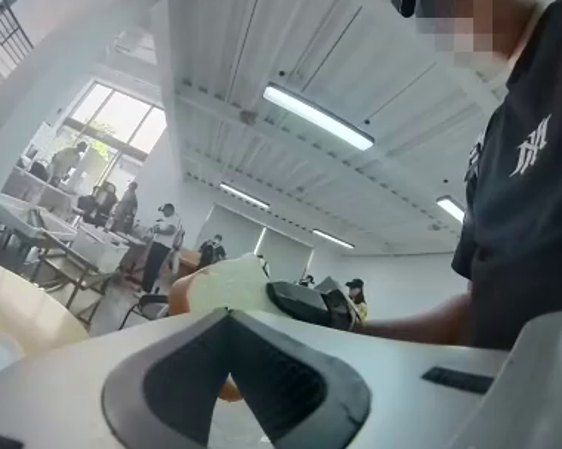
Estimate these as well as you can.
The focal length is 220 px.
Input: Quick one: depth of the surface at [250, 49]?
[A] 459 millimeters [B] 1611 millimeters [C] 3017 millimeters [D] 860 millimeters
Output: B
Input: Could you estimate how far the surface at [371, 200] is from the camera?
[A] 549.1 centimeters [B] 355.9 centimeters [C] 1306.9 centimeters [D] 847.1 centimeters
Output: B
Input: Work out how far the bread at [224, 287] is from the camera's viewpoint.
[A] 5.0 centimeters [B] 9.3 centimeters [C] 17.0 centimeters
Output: C
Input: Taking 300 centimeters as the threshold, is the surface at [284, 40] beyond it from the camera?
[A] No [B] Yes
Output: A
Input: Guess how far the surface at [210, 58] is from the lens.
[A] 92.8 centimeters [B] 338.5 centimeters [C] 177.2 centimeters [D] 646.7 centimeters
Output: C
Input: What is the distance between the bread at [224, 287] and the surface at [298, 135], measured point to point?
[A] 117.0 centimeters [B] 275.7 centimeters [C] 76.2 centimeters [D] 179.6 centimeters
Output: B
